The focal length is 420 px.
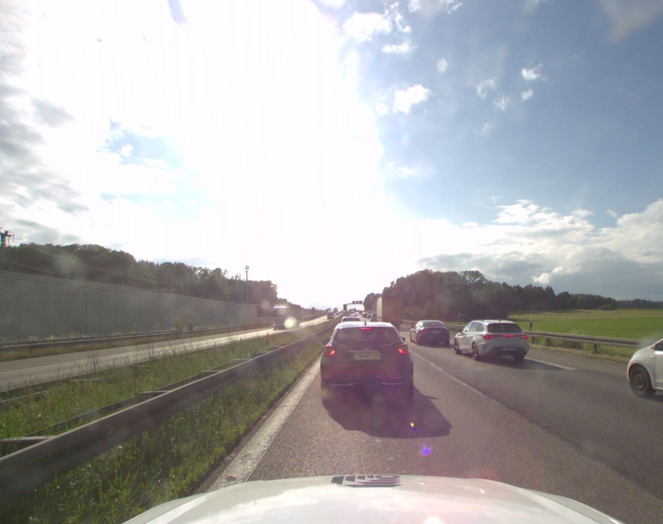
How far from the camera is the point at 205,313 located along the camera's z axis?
71.7 m

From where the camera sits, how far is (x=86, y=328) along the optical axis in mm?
40352

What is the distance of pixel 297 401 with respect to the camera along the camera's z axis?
755cm

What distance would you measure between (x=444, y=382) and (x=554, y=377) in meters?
3.03

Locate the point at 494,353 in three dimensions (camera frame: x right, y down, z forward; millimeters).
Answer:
(5430, 2966, 13392)

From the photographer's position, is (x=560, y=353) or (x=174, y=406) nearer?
(x=174, y=406)

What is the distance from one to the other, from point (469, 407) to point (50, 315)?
38750 millimetres

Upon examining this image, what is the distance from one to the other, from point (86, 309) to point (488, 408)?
42.5m

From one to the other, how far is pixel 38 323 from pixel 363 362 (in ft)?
119

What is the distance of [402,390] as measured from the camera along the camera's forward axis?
25.1 feet

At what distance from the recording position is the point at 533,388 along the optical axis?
829 centimetres

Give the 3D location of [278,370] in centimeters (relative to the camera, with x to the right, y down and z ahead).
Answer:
(-113, 234, 903)

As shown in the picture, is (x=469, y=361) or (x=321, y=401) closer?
(x=321, y=401)

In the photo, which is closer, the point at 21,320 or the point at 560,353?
the point at 560,353

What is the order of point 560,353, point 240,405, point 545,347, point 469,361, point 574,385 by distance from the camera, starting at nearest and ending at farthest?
point 240,405, point 574,385, point 469,361, point 560,353, point 545,347

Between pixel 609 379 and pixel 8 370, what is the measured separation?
2149cm

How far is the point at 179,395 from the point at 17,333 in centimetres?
3485

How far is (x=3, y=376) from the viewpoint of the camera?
1507cm

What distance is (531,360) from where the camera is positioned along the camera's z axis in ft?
45.2

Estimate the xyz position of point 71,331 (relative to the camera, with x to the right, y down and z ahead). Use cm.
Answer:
(-2272, 617, 3819)

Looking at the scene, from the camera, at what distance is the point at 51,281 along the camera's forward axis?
3652 cm

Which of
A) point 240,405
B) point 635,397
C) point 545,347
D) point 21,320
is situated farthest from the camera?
point 21,320

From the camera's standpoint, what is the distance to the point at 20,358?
23.9 m
